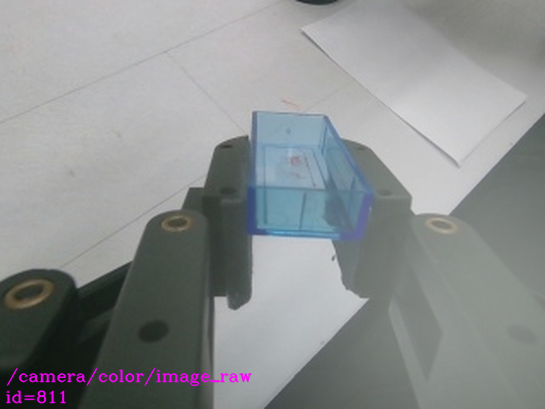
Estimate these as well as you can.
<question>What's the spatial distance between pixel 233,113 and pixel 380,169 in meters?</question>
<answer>About 0.147 meters</answer>
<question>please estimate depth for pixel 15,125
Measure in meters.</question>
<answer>About 0.199 meters</answer>
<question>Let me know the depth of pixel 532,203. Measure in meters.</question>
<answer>About 0.264 meters</answer>
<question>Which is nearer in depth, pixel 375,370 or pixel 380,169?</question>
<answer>Pixel 380,169</answer>
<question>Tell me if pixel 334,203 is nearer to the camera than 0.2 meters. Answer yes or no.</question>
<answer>Yes</answer>
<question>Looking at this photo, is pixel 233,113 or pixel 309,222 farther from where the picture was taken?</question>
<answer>Pixel 233,113</answer>
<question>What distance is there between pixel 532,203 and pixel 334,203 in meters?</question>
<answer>About 0.243 meters</answer>
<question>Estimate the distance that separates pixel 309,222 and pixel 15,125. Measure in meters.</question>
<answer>About 0.191 meters</answer>
